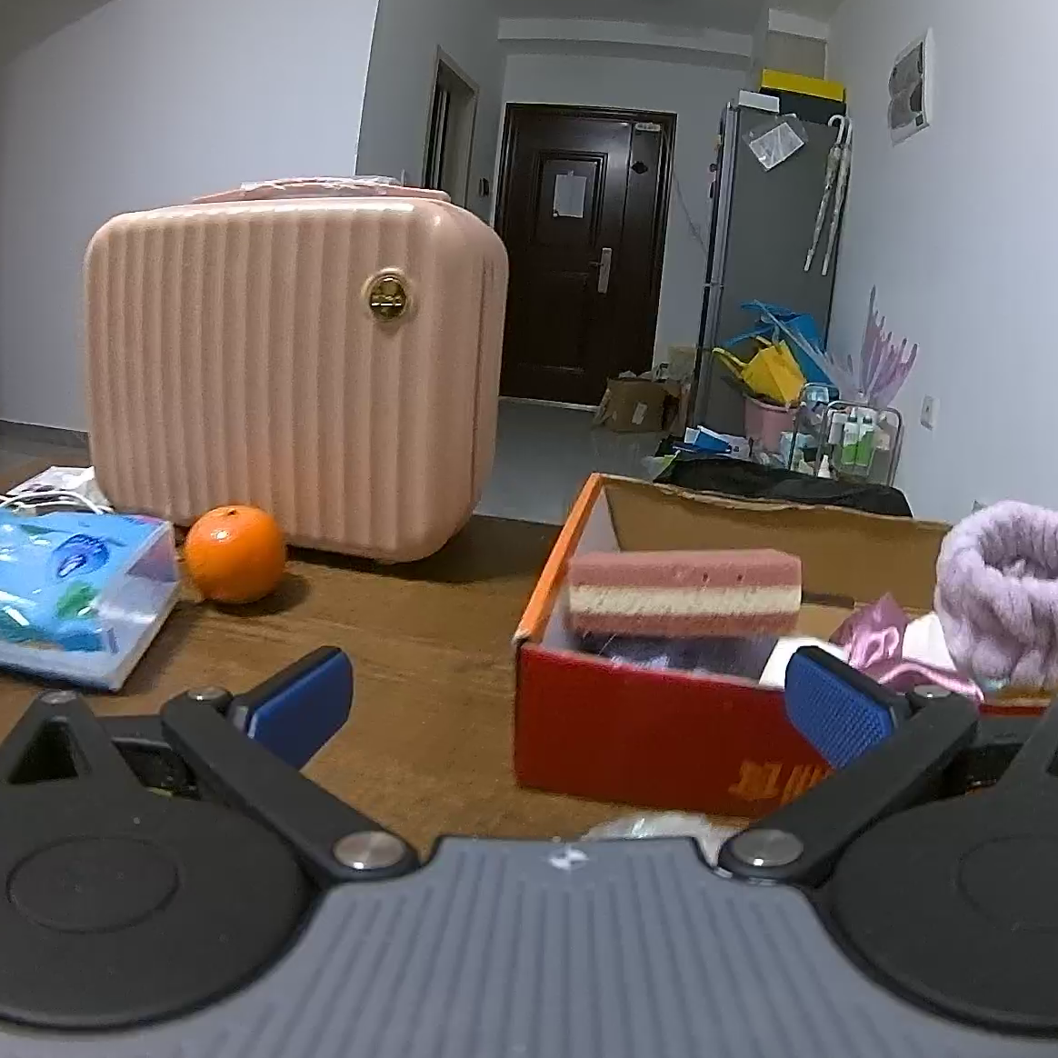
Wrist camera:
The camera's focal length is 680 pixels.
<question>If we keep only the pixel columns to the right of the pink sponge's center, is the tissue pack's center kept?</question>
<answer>no</answer>
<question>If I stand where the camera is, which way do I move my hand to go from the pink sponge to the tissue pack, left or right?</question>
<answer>left</answer>
